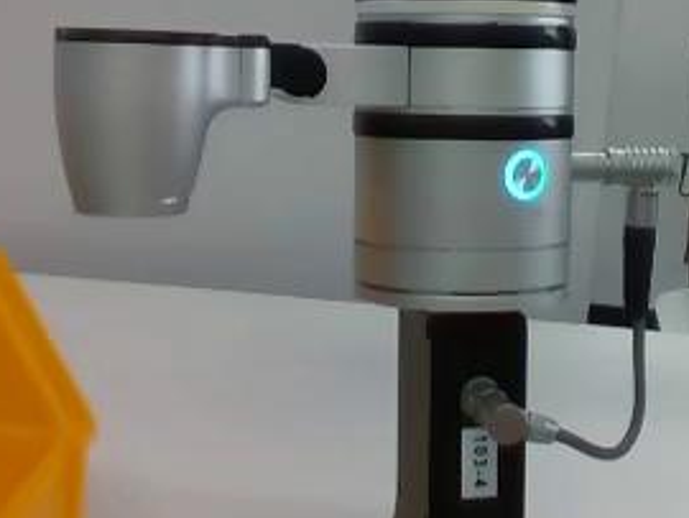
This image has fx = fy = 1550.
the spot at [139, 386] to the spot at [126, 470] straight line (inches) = 3.4
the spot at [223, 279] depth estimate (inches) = 36.9
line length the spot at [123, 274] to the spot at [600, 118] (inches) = 11.7
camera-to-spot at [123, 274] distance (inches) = 37.1
